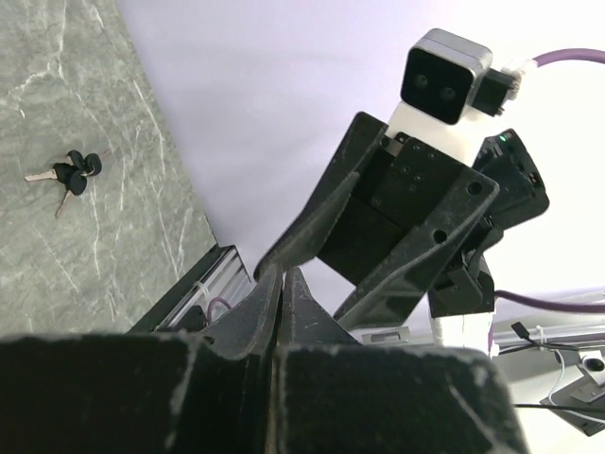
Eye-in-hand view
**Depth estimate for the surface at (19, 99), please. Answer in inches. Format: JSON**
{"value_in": 15.7}

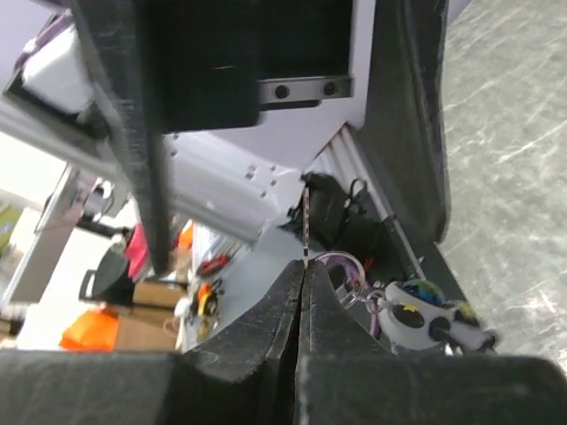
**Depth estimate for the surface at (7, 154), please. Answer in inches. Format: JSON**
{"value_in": 108.5}

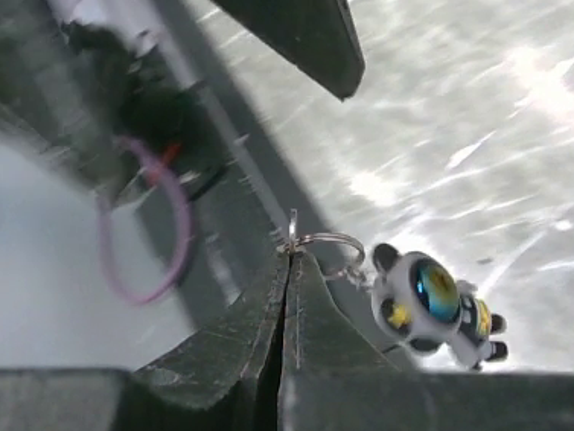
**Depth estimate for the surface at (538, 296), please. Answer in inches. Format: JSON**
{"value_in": 14.8}

